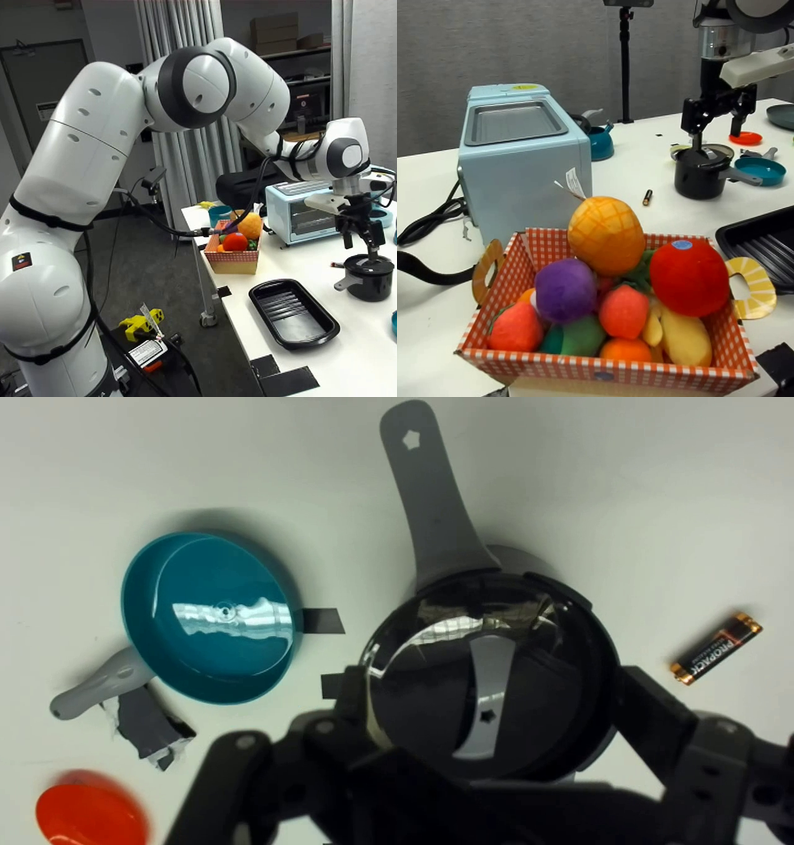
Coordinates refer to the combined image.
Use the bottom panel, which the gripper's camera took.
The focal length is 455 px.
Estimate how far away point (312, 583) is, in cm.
28.9
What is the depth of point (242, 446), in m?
0.264
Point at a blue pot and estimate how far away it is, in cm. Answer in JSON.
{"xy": [217, 645], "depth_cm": 31.4}
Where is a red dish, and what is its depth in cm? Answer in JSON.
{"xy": [89, 813], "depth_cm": 37.9}
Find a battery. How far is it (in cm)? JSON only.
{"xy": [717, 649], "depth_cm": 25.6}
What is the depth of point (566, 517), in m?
0.253
